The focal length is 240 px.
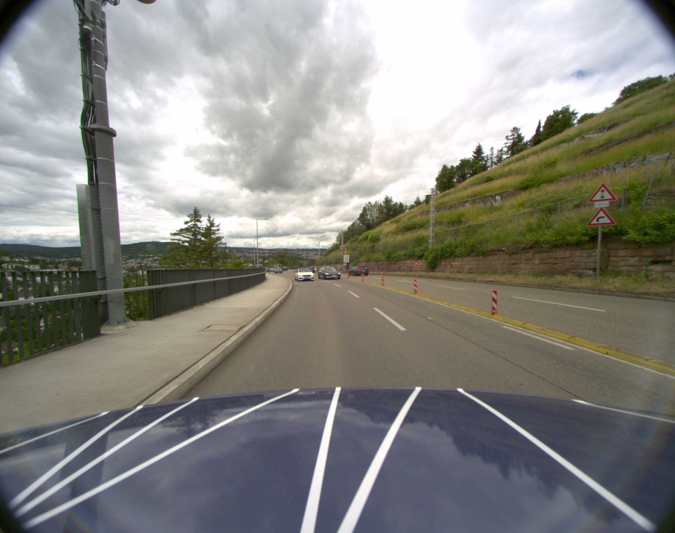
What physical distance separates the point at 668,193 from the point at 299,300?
17423mm

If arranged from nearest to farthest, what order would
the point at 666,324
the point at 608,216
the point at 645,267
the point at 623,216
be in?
1. the point at 666,324
2. the point at 645,267
3. the point at 623,216
4. the point at 608,216

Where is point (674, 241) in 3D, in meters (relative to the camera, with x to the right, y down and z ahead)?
(11.63, -0.95, 8.22)

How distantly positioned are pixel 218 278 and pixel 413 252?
21769 millimetres

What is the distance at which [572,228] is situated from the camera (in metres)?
11.4

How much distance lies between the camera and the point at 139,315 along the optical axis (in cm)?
584

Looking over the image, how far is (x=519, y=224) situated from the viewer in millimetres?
15438

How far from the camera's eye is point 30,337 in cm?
358

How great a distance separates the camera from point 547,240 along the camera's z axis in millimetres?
12417

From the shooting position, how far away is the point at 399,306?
932 cm

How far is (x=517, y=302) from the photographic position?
9126 millimetres

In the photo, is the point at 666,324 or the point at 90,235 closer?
the point at 90,235

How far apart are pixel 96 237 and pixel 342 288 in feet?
45.0

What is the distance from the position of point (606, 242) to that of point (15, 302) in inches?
695

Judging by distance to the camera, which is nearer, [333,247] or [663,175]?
[663,175]

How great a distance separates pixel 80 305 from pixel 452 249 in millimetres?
21536

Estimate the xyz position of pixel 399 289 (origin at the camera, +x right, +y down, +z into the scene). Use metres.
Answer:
(3.91, 1.29, 15.24)

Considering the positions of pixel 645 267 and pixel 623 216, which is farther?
pixel 623 216

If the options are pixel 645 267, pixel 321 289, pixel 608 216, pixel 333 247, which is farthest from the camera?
pixel 333 247

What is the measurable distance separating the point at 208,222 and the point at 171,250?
793 cm

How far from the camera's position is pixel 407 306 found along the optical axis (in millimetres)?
9173

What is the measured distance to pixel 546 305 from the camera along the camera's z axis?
26.8 feet

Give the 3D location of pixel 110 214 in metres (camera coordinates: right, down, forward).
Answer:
(-4.87, -1.15, 5.04)
